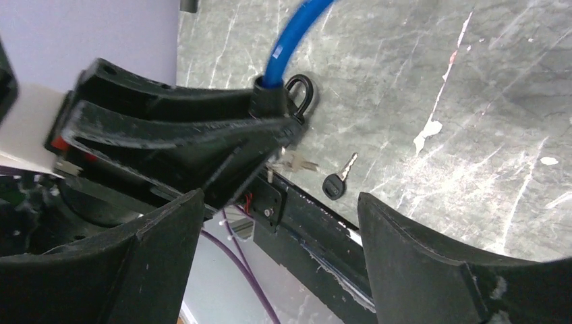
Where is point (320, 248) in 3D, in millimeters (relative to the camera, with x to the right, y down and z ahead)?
(36, 109, 365)

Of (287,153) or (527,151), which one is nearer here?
(527,151)

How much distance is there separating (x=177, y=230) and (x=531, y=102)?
0.23 meters

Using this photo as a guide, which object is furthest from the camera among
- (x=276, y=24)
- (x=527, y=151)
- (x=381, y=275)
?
(x=276, y=24)

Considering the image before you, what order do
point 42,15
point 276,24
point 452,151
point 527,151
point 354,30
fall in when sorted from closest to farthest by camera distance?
point 527,151 → point 452,151 → point 354,30 → point 276,24 → point 42,15

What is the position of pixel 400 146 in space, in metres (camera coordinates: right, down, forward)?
(0.101, -0.013, 0.270)

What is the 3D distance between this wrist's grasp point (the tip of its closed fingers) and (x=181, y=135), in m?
0.06

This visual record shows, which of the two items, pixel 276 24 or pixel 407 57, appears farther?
pixel 276 24

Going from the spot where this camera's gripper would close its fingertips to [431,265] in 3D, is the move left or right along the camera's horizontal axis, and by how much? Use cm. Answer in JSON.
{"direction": "right", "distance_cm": 3.9}

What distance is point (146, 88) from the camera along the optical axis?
175mm

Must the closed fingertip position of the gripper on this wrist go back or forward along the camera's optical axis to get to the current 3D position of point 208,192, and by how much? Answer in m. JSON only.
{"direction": "forward", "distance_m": 0.038}

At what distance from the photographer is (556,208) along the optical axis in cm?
19.6

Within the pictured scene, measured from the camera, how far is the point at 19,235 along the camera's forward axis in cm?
16.6

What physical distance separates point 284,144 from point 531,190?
0.18 meters

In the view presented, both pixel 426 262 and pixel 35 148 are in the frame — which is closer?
pixel 426 262

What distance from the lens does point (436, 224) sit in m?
0.26

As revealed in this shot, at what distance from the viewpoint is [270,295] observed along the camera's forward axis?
46.1 centimetres

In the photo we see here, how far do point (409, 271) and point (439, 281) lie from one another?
0.02 m

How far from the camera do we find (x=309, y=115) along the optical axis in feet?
1.14

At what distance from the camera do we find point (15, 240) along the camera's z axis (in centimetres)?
16.3

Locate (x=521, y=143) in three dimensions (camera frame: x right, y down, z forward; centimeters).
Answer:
(16.3, -1.2, 20.5)

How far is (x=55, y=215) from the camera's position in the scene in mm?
179

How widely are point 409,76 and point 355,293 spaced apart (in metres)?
0.24

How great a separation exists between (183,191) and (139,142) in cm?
4.2

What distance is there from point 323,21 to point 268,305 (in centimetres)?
41.4

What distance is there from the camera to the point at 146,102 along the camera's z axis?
175 millimetres

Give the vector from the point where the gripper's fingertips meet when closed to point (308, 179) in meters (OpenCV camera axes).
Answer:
(0.027, 0.005, 0.215)
